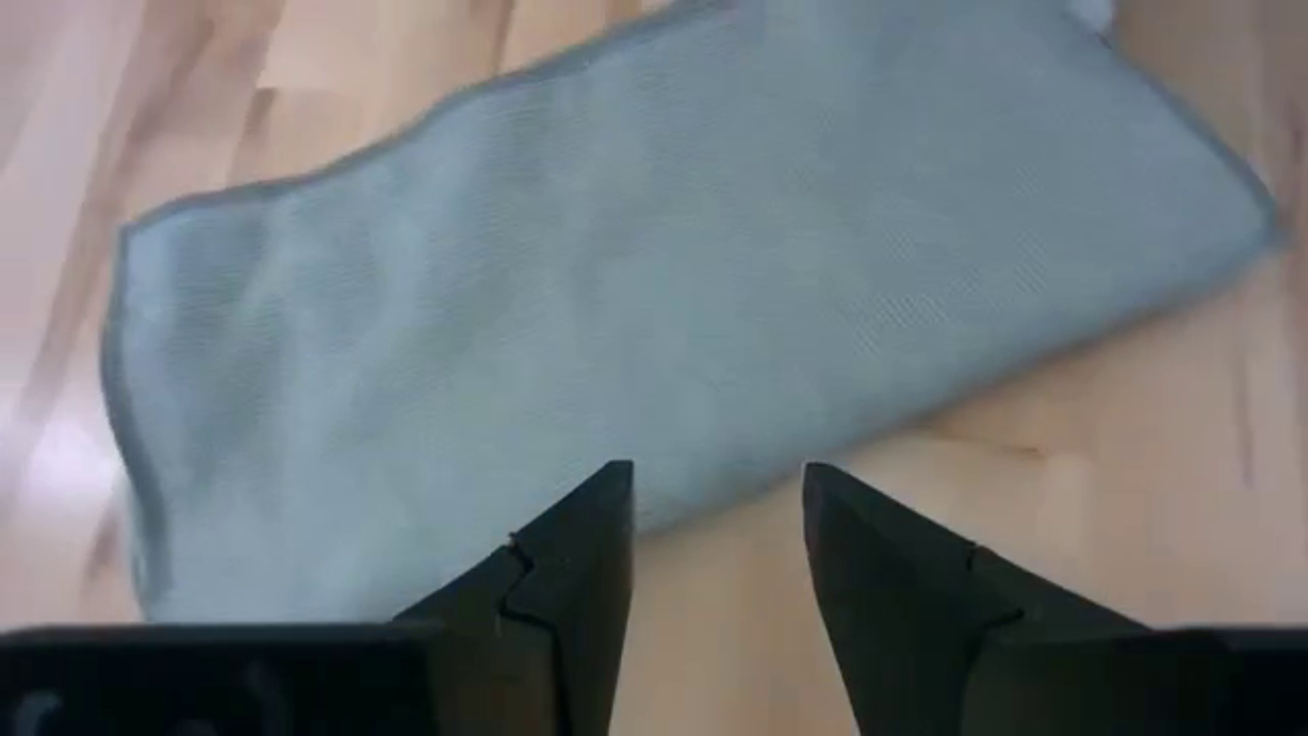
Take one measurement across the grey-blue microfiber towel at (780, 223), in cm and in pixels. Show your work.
Actual span ≈ 31.1 cm
Opposite edges: (129, 479), (1145, 80)
Apparent span = √((1145 - 129)² + (479 - 80)²) = 1092 px
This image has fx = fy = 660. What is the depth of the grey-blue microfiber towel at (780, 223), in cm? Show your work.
Depth = focal length · actual span / apparent span = 660 · 31.1 / 1092 = 18.8 cm
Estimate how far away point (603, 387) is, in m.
0.18
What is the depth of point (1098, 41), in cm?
19.0
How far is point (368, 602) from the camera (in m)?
0.17
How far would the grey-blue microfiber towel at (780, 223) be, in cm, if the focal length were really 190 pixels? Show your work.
Depth = focal length · actual span / apparent span = 190 · 31.1 / 1092 = 5.4 cm
